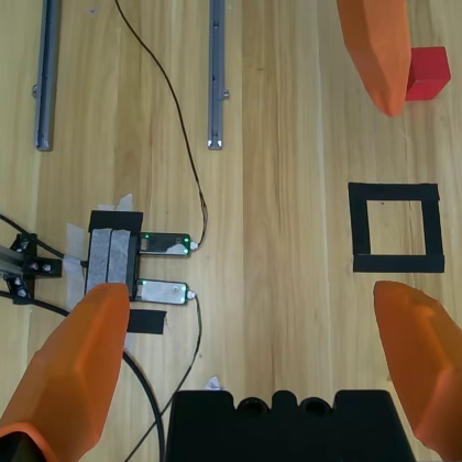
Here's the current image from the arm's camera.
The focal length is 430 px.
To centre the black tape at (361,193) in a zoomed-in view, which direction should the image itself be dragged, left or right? Left
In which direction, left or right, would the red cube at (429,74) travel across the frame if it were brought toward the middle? Left
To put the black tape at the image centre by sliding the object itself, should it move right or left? Left
